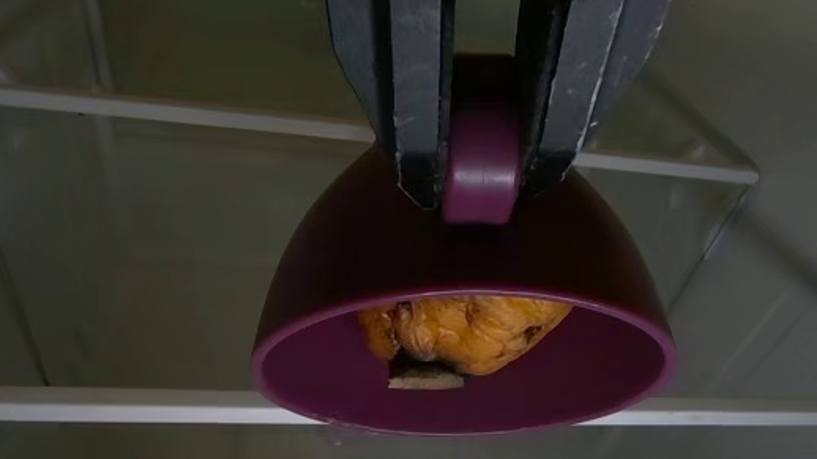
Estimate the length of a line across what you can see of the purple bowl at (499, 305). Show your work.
Actual size ≈ 8.5 cm
Edges: (275, 277), (666, 326)
Apparent size = √((666 - 275)² + (326 - 277)²) = 394 px
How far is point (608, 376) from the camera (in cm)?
17.8
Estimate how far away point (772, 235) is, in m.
0.369
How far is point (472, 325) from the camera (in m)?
0.158
